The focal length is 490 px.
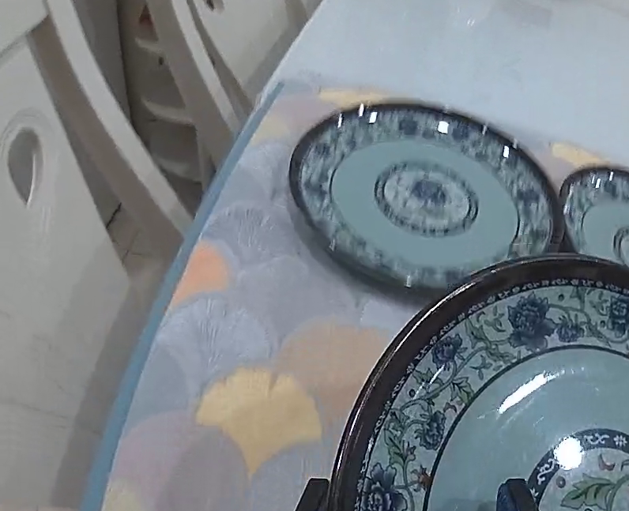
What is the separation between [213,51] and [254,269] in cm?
35.0

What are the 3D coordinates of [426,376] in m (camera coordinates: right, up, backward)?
(0.030, -0.033, -0.127)

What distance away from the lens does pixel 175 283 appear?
9.70 inches

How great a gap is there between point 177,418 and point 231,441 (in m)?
0.027

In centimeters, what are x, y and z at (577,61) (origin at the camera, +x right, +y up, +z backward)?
(32.3, 27.9, -54.3)

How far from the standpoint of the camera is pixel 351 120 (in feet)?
1.095

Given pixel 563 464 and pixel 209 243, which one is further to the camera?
pixel 209 243

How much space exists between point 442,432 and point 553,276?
0.062 metres

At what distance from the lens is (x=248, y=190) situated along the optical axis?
0.962 ft

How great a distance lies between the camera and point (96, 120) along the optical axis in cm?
34.3

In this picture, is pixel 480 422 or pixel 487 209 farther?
pixel 487 209

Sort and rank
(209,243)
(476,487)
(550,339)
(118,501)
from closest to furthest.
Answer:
1. (476,487)
2. (550,339)
3. (118,501)
4. (209,243)

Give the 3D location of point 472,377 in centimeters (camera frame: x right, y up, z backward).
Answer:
(4.5, -3.4, -13.0)

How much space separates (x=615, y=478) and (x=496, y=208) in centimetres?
21.2

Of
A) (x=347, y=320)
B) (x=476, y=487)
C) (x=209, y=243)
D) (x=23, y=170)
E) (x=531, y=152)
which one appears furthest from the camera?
(x=531, y=152)

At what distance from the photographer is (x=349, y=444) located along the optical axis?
11.0 cm

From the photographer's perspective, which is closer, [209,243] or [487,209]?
[209,243]

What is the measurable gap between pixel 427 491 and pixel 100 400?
30.8 centimetres

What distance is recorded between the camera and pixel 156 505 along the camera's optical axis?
177 millimetres

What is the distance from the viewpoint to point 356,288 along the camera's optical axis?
0.254 meters

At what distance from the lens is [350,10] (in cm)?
53.6

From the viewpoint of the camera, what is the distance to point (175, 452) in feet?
0.630

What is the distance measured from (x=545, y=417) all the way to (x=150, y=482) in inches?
6.28
